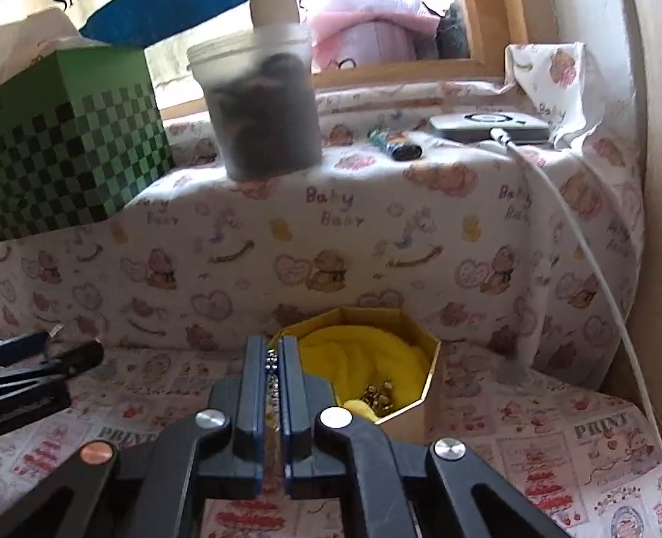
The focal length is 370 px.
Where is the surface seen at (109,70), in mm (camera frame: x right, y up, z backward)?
(-170, 158, -222)

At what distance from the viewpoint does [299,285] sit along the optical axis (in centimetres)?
27.4

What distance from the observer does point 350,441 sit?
7.3 cm

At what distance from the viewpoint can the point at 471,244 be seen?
24.6 cm

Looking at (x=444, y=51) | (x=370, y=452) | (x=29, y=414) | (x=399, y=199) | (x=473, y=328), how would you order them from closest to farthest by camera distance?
(x=370, y=452), (x=29, y=414), (x=399, y=199), (x=473, y=328), (x=444, y=51)

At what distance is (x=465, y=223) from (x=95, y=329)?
346mm

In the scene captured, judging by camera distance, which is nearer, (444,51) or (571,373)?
(571,373)

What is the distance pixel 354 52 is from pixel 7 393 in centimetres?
43.3

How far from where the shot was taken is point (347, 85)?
34.1 cm

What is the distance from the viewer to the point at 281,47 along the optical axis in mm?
208

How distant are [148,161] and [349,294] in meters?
0.21

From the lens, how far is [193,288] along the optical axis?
0.910 feet

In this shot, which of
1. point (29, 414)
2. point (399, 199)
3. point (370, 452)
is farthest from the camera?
point (399, 199)

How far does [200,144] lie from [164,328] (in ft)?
0.59

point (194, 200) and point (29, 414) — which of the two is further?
point (194, 200)

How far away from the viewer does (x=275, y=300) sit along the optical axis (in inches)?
11.04

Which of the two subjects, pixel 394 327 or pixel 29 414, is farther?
pixel 394 327

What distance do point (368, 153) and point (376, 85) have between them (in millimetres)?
121

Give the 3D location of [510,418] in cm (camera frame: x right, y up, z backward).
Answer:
(12.7, -10.2, -21.9)

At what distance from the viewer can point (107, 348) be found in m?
0.32

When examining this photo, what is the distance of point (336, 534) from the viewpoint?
157 mm

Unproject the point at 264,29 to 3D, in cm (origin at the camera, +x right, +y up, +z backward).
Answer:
(-3.7, 15.4, -19.9)

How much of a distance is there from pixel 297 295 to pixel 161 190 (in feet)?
0.44
